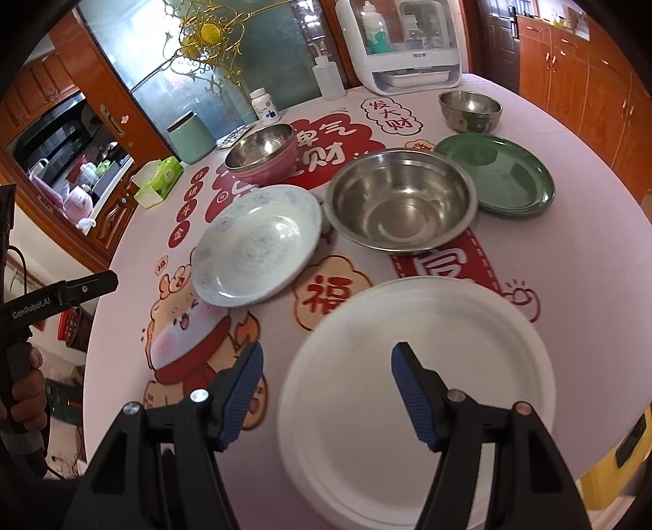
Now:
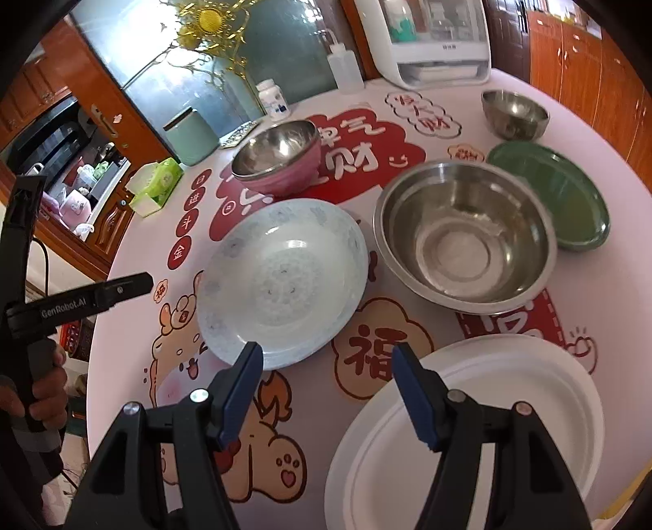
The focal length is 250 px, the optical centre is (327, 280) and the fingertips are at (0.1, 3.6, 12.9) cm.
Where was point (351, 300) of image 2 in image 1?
[310, 257]
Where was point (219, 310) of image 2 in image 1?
[209, 271]
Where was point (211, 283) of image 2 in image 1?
[204, 251]
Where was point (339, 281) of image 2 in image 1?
[302, 245]
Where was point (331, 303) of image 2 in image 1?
[294, 261]
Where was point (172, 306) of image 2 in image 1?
[171, 276]
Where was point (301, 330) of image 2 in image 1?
[270, 281]
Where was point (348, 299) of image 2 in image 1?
[306, 253]
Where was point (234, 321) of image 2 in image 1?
[219, 277]
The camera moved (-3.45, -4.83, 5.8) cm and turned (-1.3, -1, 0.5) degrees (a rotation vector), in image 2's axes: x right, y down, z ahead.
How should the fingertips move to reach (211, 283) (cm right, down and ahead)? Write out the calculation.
Same point in image 1: (204, 251)
Lens distortion: too large to triangulate
Depth: about 25.0 cm
Right of the camera: about -12.6 cm
Down from the camera: about 0.3 cm
Offset = (right, down, depth) - fingertips = (-12.6, 0.3, 25.0) - (0.1, 3.6, 12.9) = (-12.7, -3.3, 12.1) cm
Between the fingers? no
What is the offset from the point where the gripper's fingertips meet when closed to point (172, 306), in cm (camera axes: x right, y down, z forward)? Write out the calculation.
Same point in image 1: (171, 276)
Lens distortion: too large to triangulate
Depth: about 29.0 cm
Right of the camera: about -20.9 cm
Down from the camera: about 3.5 cm
Offset = (right, down, depth) - fingertips = (-20.9, 3.5, 29.0) - (0.1, 3.6, 12.9) = (-21.0, -0.1, 16.1) cm
Between the fingers? no
